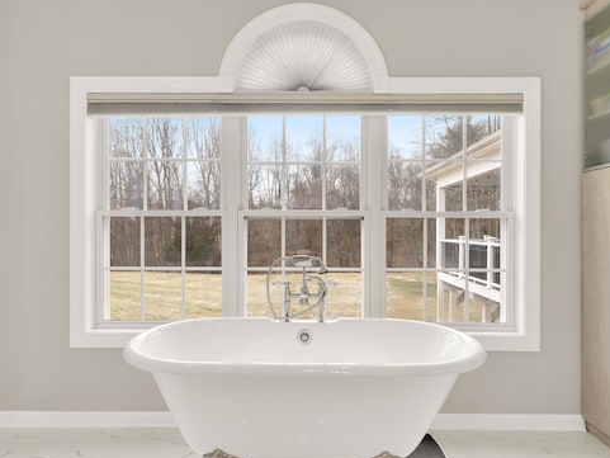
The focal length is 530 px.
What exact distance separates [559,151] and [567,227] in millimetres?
432

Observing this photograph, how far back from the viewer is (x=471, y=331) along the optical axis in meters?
3.07

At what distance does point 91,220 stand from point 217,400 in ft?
5.46

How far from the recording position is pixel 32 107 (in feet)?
9.92

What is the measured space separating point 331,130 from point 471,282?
123 centimetres

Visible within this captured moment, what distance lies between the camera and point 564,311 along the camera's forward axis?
9.79 ft

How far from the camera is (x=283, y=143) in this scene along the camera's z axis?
3.15m

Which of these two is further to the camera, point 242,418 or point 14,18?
point 14,18

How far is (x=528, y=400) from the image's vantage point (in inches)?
117

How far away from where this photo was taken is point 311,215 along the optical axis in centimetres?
311

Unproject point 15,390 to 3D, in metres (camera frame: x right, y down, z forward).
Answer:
(-1.66, 0.93, 3.01)

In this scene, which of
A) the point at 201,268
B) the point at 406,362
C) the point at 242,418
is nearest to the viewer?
the point at 242,418

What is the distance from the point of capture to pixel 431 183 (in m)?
3.15

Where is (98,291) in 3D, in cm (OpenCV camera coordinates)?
(-122, 37, 311)

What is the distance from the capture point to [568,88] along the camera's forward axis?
9.80 ft

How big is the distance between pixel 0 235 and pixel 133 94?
1.11 metres

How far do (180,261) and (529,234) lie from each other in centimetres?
202

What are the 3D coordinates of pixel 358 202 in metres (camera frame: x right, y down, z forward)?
(0.32, -0.16, 3.15)

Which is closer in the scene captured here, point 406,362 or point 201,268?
point 406,362

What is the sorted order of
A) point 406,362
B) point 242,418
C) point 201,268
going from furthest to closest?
point 201,268 → point 406,362 → point 242,418

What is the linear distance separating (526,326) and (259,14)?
2324 mm

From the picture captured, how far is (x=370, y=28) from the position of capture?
9.89 feet

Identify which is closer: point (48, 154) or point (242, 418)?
point (242, 418)
